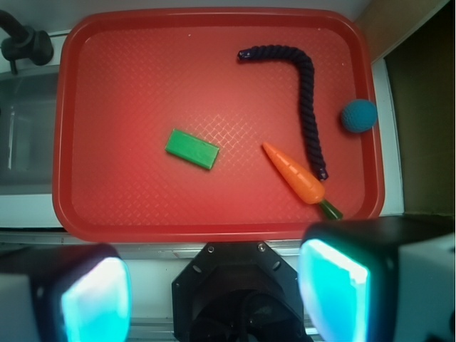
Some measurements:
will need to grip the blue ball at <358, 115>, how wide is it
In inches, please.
Probably around 1.6 in.

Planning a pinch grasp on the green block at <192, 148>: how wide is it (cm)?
3.0 cm or so.

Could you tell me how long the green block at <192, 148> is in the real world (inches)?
2.4 in end to end.

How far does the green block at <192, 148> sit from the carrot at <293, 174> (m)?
That's roughly 0.128 m.

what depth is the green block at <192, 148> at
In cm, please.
About 28.6 cm from the camera.

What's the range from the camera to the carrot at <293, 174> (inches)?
The depth is 11.2 in.

